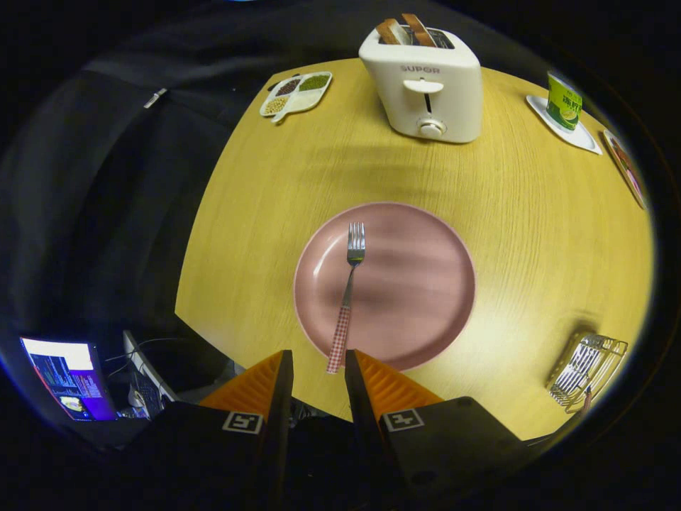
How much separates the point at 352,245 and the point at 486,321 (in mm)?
196

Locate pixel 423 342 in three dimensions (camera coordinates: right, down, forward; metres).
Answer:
(0.096, 0.111, 0.235)

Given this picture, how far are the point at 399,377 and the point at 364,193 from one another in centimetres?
26.2

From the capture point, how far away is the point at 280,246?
0.344 m

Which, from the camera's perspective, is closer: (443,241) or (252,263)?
(443,241)

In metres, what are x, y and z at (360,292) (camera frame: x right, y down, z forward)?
(0.025, 0.051, 0.279)

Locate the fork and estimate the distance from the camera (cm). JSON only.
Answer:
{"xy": [347, 299], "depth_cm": 27.7}

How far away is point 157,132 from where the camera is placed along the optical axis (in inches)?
19.23

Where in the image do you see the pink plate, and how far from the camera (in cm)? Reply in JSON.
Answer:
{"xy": [427, 284], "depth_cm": 24.9}

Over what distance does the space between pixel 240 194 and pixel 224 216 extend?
61mm

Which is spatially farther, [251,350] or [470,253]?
[251,350]

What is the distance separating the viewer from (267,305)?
0.338m

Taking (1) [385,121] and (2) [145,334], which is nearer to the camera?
(1) [385,121]

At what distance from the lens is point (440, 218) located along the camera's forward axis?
0.260 m

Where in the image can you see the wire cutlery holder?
(587, 369)

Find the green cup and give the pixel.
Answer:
[564,103]

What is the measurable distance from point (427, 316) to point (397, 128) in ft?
0.937

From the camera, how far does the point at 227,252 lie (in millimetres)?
390

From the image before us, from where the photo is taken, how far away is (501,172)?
0.756 ft

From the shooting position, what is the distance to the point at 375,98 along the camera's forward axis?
324mm

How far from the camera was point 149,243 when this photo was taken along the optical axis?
2.028ft
